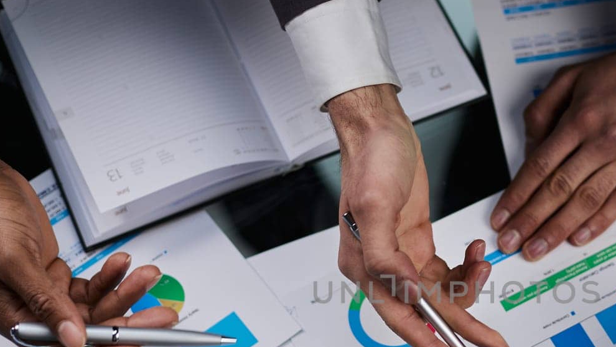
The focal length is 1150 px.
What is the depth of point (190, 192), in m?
0.795
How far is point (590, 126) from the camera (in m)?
0.817
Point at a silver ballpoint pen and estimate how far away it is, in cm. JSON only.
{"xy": [121, 336], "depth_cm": 68.9}
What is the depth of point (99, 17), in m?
0.819
